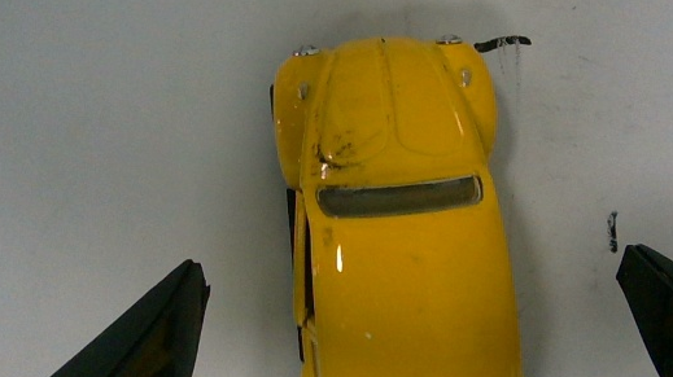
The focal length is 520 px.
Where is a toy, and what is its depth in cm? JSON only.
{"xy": [405, 303], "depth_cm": 9.0}
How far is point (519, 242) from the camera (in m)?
0.128
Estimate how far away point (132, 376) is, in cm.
7.3
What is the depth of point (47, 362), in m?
0.117
